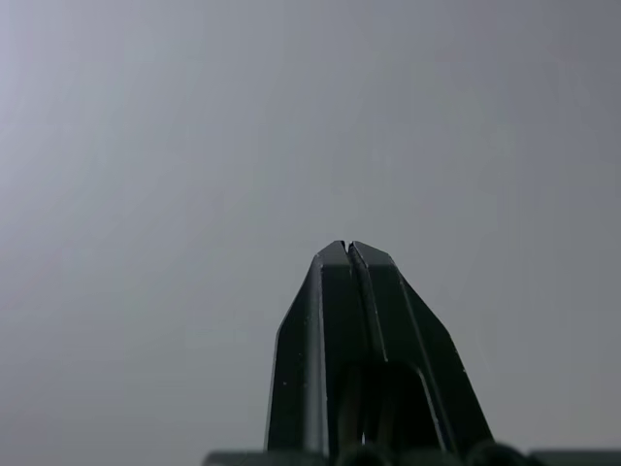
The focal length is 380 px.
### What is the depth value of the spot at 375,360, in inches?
Roughly 2.5in.

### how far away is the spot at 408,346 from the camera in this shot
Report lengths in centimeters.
Estimated at 6.4cm.

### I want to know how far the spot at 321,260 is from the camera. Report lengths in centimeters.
8.3cm from the camera.

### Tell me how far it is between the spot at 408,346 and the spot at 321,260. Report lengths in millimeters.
Estimated: 27mm.

